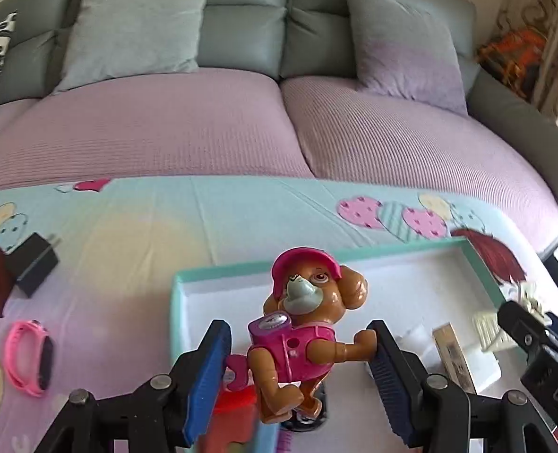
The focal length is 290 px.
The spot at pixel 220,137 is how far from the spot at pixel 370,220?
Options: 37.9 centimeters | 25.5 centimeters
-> 25.5 centimeters
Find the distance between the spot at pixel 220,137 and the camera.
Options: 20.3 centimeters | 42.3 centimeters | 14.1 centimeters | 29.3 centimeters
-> 42.3 centimeters
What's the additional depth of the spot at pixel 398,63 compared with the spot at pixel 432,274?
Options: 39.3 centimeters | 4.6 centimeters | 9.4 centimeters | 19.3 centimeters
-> 39.3 centimeters
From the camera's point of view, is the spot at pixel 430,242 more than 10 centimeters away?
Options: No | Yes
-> Yes
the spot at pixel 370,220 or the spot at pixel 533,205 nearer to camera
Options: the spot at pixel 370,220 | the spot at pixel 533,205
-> the spot at pixel 370,220
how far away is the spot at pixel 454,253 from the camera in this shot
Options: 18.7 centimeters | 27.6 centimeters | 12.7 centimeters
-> 27.6 centimeters
